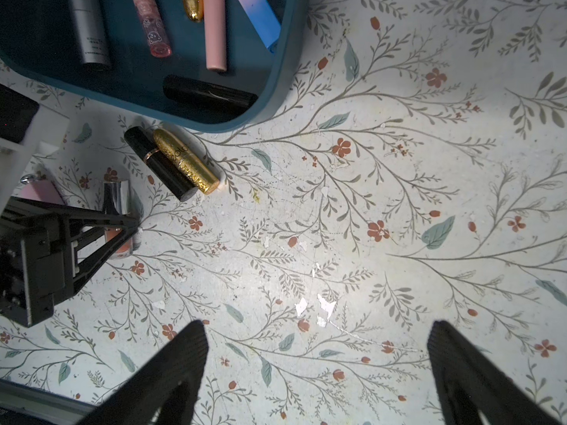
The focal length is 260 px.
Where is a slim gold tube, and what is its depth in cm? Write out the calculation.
Pixel: (176, 151)
Edge pixels: (155, 129), (214, 189)
Apparent size = √((214 - 155)² + (189 - 129)²) = 84 px
Physical size ≈ 7.4 cm
Distance = focal length · physical size / apparent size = 260 · 7.4 / 84 = 22.9 cm
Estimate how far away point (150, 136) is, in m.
0.254
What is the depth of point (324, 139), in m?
0.231
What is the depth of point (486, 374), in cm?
6.8
